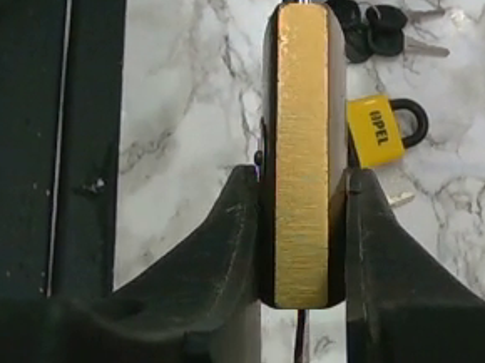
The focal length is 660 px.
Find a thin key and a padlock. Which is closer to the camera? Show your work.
Thin key: at (388, 44), depth ≈ 45.8 cm
Padlock: at (377, 144), depth ≈ 41.5 cm
Depths: 41.5 < 45.8
Closer to the camera: padlock
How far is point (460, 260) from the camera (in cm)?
43.0
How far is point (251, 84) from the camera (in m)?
0.44
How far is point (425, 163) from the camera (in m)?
0.45
